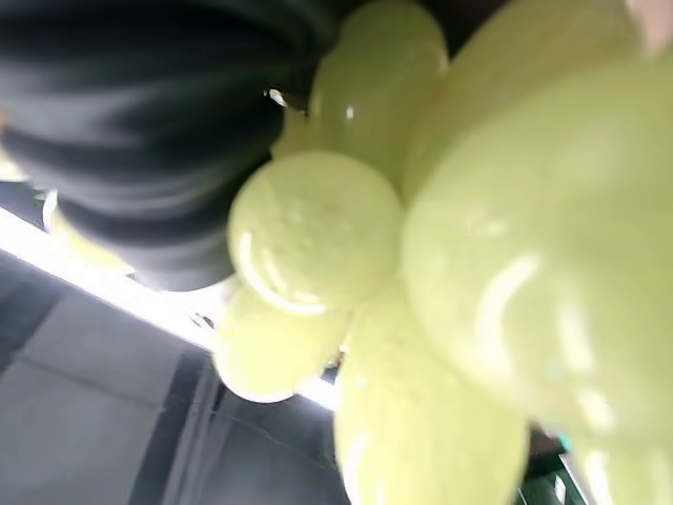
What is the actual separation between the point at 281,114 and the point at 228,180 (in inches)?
0.62

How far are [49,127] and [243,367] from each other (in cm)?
5.9

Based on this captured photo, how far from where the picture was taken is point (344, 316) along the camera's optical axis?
7.0cm

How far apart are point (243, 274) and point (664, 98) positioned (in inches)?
2.46

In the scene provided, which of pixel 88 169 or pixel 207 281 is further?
pixel 207 281

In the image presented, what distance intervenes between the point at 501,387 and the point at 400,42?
2.48 inches

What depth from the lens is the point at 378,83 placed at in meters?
0.065

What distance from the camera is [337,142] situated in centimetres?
7.2

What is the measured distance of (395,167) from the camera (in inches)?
2.78

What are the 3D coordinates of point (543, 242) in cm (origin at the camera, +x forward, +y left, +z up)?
(4.0, -2.7, 0.3)

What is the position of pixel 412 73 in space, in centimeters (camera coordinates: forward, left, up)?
(6.4, -1.8, 3.8)

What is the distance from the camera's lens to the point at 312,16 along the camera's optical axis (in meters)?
0.051

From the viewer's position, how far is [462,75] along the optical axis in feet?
0.187

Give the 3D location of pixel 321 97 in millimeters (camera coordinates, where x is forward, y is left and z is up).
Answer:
(71, 0, 37)

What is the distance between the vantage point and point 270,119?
2.38 inches

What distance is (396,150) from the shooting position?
0.070m

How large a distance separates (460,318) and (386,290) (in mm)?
15

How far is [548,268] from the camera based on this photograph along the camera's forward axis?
4.0 cm

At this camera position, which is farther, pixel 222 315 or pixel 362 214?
pixel 222 315

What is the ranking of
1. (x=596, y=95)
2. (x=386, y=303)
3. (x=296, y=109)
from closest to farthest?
(x=596, y=95) → (x=386, y=303) → (x=296, y=109)

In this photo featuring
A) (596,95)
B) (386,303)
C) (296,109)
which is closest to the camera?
(596,95)
